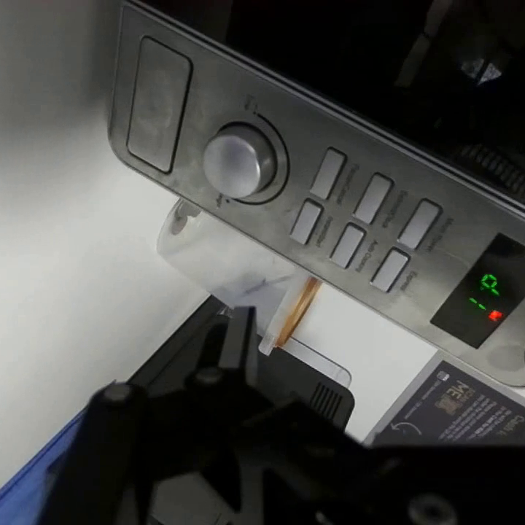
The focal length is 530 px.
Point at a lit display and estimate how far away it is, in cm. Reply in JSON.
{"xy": [491, 291], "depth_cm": 21.9}
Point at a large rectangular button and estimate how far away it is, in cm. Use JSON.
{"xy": [157, 104], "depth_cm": 24.4}
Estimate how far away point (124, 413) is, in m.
0.100
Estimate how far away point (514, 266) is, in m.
0.210
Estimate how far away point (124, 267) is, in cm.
40.5
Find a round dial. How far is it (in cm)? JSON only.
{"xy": [238, 160], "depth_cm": 22.8}
